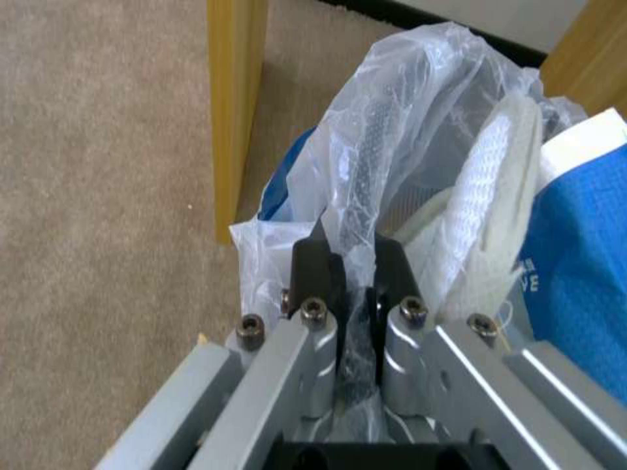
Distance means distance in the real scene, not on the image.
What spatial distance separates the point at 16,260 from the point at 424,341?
58.5 cm

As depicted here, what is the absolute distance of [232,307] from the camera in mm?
494

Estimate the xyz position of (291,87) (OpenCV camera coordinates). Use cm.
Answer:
(-4.8, -25.5, 72.6)

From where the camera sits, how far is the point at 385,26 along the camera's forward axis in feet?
3.019

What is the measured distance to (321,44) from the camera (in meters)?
0.816

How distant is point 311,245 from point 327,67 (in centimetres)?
72.9

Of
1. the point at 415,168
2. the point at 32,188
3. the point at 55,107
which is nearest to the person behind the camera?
the point at 415,168

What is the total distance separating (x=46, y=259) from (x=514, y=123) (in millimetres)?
583

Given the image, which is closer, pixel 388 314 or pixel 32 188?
pixel 388 314

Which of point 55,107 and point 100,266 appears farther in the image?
point 55,107

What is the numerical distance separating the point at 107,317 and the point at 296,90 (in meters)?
0.505

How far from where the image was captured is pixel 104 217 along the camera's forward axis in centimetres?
50.6

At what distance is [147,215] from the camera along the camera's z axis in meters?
0.523

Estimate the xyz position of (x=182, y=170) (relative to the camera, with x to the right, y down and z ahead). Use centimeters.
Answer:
(-23.4, -8.9, 57.2)

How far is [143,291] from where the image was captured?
0.473 m

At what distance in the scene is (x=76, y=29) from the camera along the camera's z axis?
2.152 ft

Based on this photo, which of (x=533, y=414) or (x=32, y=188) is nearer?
(x=533, y=414)

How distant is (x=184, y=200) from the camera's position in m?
0.549

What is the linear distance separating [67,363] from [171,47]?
514mm

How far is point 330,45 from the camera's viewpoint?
32.37 inches

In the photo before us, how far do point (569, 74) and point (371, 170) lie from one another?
30.62 inches

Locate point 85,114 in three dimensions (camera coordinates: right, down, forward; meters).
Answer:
(-0.416, -0.167, 0.576)

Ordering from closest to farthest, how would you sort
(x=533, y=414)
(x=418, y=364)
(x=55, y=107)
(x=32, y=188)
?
(x=533, y=414)
(x=418, y=364)
(x=32, y=188)
(x=55, y=107)
